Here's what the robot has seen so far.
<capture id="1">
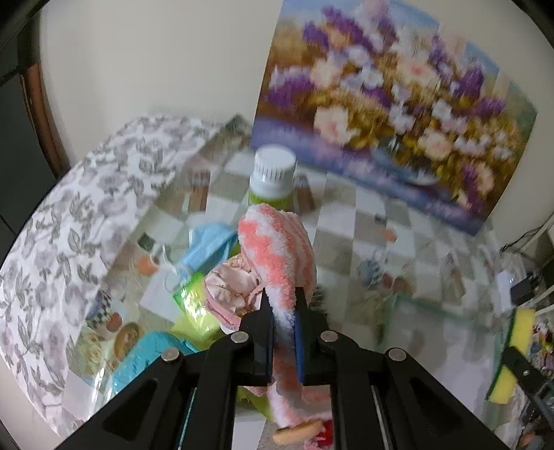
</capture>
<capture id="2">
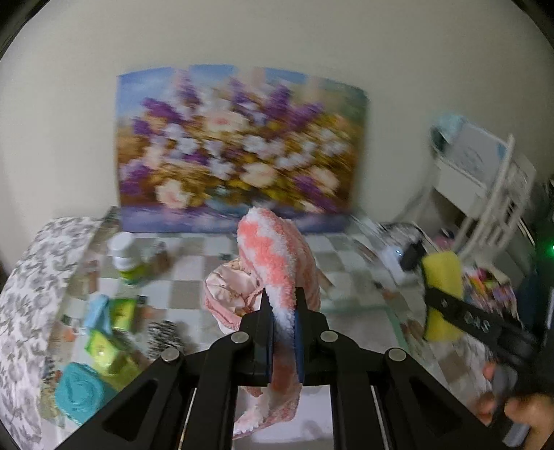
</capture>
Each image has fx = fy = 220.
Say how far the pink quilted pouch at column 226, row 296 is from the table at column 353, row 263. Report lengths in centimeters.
Roughly 44.2 cm in a straight line.
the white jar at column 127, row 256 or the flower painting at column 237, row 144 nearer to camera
Looks like the white jar.
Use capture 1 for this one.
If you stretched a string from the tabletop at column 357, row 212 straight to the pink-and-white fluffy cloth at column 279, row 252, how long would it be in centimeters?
Estimated: 30.3 cm.
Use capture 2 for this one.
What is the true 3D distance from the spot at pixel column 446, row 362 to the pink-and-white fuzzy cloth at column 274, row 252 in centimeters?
It comes to 47.8 cm.
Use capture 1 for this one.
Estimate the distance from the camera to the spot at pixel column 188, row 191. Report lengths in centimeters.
Depth: 33.9 cm.
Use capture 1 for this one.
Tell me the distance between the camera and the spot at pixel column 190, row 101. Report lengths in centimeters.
About 48.9 cm.
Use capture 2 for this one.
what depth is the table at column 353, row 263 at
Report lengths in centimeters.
I'd estimate 50.3 cm.
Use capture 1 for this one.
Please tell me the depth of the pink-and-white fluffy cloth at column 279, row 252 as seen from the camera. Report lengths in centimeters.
That's 10.9 cm.
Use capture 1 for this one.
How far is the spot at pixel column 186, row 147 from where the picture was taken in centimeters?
I'd estimate 42.5 cm.
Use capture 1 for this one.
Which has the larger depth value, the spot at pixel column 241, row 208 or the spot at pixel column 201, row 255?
The spot at pixel column 241, row 208 is more distant.
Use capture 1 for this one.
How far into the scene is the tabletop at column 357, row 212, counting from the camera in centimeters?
Approximately 37.5 cm.
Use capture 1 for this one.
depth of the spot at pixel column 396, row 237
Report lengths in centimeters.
I'd estimate 35.4 cm.
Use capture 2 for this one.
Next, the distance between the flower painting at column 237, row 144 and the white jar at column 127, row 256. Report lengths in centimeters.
It's about 32.3 cm.
